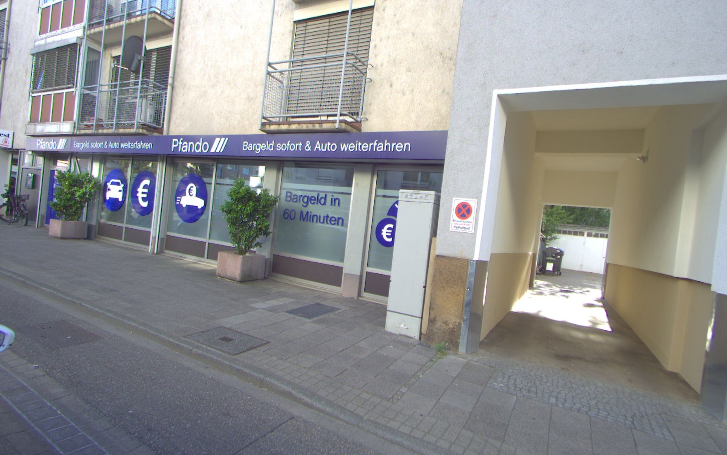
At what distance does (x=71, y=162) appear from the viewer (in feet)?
39.8

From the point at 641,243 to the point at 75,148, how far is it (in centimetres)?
1466

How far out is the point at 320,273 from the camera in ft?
24.1

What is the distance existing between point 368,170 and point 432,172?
120 centimetres

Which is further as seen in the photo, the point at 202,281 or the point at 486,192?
the point at 202,281

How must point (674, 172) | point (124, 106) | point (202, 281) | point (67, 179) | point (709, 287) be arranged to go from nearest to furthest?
point (709, 287), point (674, 172), point (202, 281), point (124, 106), point (67, 179)

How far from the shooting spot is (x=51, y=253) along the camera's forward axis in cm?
830

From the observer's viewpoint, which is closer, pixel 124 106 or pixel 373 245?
pixel 373 245

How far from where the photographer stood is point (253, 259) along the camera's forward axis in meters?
7.34

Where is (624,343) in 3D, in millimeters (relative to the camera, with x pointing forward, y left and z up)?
(6231, -4329, -1693)

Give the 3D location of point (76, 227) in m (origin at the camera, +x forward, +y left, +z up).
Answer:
(10.73, 8.29, 0.28)

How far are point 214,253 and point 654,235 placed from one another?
886 centimetres

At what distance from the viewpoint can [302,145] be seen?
7007 millimetres

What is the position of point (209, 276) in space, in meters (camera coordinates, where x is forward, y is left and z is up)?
(7.56, 3.16, -0.75)

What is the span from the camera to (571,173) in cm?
1318

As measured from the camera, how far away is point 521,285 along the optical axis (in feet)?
32.3

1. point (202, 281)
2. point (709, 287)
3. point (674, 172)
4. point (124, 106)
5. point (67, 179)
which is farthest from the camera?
point (67, 179)

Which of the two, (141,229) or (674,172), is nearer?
(674,172)

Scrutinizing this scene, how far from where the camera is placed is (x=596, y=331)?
6.91 metres

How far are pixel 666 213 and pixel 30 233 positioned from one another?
1588 cm

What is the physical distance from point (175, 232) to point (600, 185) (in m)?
13.4

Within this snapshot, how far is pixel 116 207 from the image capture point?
10823 mm

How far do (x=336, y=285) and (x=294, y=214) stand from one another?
6.56ft
